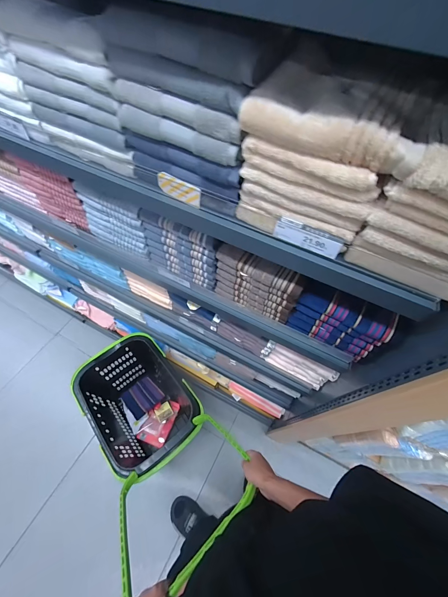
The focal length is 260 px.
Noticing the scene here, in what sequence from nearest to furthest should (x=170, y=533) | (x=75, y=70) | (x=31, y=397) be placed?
(x=75, y=70)
(x=170, y=533)
(x=31, y=397)

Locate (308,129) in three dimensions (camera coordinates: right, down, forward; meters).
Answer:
(0.091, -0.182, 0.277)

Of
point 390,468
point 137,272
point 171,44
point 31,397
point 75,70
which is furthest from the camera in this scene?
point 31,397

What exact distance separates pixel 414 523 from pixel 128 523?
4.063ft

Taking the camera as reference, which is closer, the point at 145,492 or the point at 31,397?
the point at 145,492

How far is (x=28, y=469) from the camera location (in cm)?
159.1

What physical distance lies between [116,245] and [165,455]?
771 mm

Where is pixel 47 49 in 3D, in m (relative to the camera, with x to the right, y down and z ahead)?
(-0.256, -0.362, 0.373)

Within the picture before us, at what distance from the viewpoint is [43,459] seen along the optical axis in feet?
5.442

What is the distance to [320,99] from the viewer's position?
286 mm

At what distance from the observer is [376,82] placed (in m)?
0.298

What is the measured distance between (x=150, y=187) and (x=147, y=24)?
216mm

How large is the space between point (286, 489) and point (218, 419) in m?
0.936

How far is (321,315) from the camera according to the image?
0.521 meters

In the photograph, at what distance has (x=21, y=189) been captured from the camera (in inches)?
29.26

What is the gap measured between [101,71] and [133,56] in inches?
2.48

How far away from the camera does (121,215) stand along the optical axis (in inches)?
23.21

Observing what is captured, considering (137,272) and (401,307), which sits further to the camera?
(137,272)

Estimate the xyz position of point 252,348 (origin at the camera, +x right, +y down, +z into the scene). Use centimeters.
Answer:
(9.5, 16.4, 84.9)

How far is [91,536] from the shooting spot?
123.3cm

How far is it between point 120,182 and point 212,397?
3.814 ft

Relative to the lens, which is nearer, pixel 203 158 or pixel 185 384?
pixel 203 158

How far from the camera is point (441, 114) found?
29.0cm
